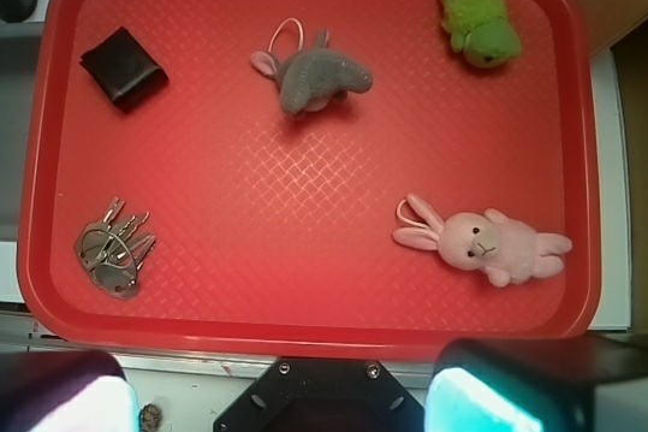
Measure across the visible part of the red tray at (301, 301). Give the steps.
Real span ~ 42.3 cm
Edges: (30, 139), (595, 160)
Span in pixels = sqrt((595 - 30)**2 + (160 - 139)**2) = 565 px
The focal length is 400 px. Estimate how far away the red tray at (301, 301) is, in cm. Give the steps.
Depth = focal length * real span / span in pixels = 400 * 42.3 / 565 = 29.9 cm
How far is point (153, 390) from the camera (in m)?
0.293
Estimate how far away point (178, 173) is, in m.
0.295
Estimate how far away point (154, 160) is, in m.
0.296
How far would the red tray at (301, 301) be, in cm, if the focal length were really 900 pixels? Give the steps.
Depth = focal length * real span / span in pixels = 900 * 42.3 / 565 = 67.4 cm
